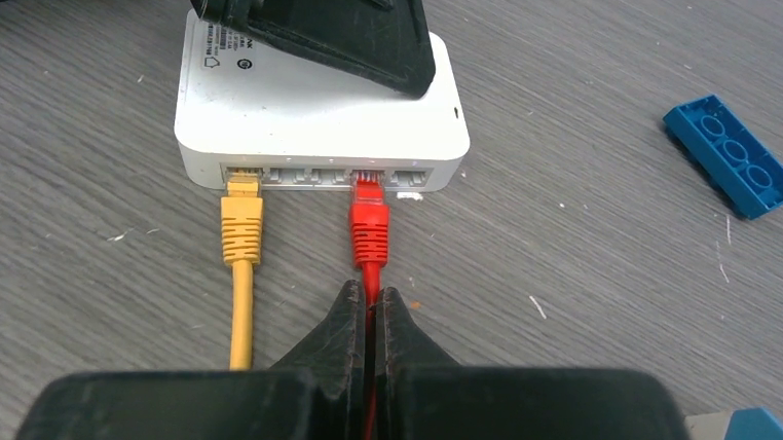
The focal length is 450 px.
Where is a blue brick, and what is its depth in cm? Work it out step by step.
Location: (741, 166)
Opposite edges: (683, 105), (777, 207)
Apparent size = √((777 - 683)² + (207 - 105)²) = 139 px
Real size ≈ 6.3 cm
Depth = focal length × real size / apparent size = 450 × 6.3 / 139 = 20.4 cm
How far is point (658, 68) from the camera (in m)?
0.252
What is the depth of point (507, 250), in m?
0.175
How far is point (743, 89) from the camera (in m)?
0.260
